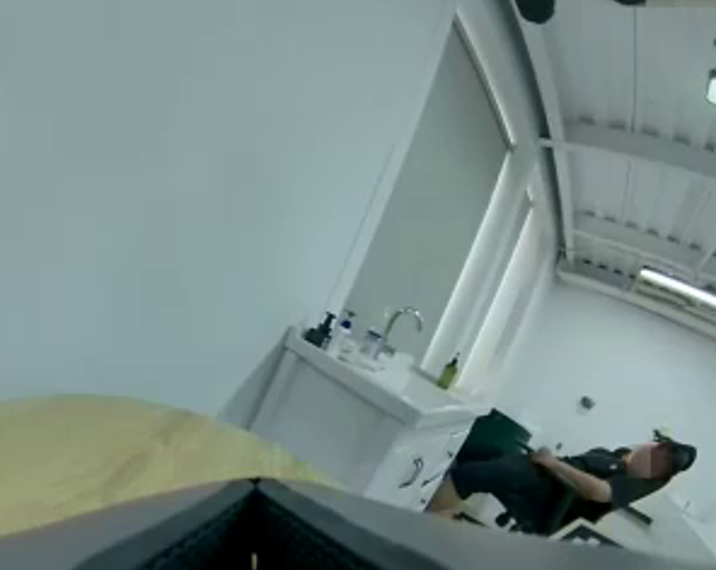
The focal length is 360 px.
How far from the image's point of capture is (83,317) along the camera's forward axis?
643 mm

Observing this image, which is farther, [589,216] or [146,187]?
[589,216]

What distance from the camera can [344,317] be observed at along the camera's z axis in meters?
1.219

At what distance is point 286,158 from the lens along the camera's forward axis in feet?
3.218

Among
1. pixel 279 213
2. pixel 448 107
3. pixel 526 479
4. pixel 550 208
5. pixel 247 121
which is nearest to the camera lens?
pixel 247 121

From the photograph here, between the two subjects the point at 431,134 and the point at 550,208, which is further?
the point at 550,208

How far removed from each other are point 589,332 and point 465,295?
3.243m

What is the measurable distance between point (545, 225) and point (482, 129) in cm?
215.2

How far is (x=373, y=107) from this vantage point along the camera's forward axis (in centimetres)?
121.2

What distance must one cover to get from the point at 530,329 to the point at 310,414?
4.894m

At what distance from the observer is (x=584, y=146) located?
8.710 ft

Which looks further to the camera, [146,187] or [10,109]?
[146,187]

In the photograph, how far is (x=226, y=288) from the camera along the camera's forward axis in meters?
0.948

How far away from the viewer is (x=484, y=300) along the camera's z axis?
297.9 cm

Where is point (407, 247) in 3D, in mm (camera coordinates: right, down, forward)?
(257, -193, 1926)

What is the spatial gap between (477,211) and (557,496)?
72.59 inches

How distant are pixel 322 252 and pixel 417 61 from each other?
847mm

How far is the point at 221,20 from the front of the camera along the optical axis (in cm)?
70.0

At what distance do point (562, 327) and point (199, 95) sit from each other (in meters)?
5.515

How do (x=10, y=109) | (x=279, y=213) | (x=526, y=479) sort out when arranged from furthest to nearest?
(x=526, y=479)
(x=279, y=213)
(x=10, y=109)

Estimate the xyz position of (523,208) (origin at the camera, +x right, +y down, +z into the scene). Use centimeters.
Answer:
(156.3, -70.8, 342.9)

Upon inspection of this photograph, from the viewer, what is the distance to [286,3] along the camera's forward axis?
0.820 metres

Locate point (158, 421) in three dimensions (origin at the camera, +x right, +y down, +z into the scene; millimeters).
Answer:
(-278, 199, 445)
